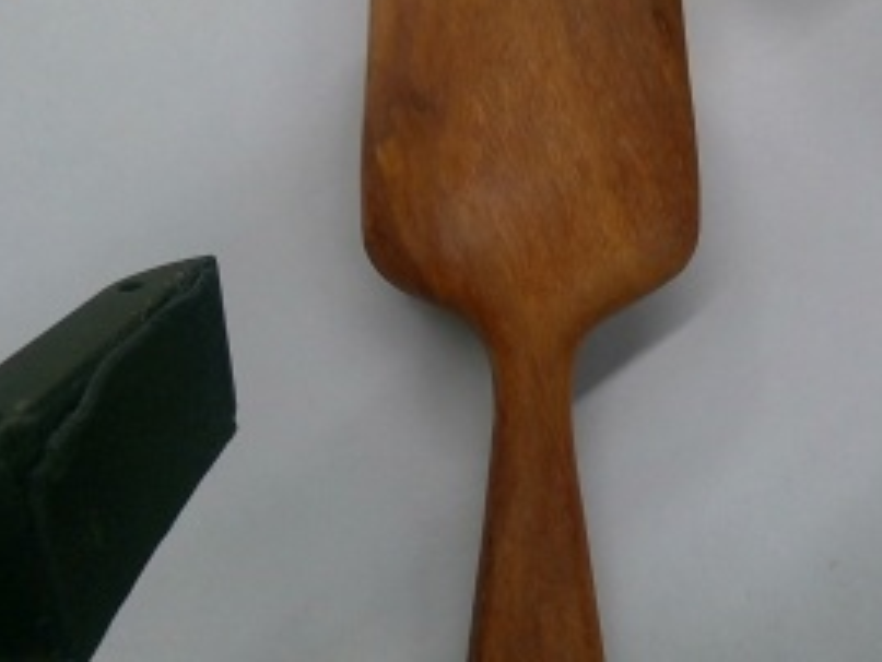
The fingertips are 8.1 cm off the table.
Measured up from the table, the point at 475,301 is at 3.3 cm.
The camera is 18.3 cm above the table.
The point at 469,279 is 3.4 cm above the table.
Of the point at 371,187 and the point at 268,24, the point at 268,24 is lower.
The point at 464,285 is 3.4 cm above the table.
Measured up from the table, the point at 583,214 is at 3.9 cm.
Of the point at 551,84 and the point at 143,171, the point at 551,84 is higher.
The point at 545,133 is 4.3 cm above the table.
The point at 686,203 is 3.4 cm above the table.
